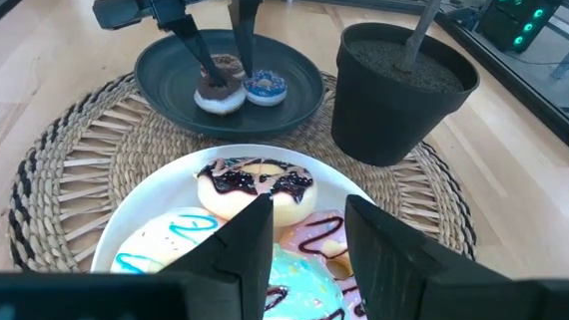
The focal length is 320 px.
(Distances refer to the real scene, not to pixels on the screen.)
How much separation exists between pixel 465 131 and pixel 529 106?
0.155m

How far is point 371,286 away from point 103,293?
0.223 feet

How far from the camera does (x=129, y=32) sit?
43.0 cm

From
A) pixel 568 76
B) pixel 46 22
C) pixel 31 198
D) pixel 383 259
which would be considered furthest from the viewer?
pixel 568 76

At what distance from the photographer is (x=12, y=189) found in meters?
0.230

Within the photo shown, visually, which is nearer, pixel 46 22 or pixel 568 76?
pixel 46 22

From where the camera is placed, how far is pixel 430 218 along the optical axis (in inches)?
11.20

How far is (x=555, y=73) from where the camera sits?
2770mm

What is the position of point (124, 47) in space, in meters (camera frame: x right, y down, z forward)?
(-0.200, -0.141, 0.402)

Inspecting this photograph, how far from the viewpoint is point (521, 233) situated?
295 millimetres

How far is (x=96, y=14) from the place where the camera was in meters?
0.245

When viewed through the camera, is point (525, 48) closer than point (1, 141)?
No

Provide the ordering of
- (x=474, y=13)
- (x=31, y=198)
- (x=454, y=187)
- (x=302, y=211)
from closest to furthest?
(x=302, y=211) < (x=31, y=198) < (x=454, y=187) < (x=474, y=13)

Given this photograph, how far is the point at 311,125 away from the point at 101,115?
0.207 m

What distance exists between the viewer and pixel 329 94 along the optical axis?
395 millimetres

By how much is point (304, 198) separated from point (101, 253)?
0.406 feet

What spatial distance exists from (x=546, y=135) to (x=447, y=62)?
23.0cm

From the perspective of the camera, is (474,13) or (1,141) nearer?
(1,141)

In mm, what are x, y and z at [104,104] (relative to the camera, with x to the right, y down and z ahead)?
(-175, -54, 314)

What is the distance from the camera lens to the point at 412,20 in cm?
65.6

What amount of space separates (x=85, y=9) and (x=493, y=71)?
63.3cm

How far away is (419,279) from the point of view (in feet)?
0.202

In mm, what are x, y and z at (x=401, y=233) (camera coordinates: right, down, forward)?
(28, 18, 78)
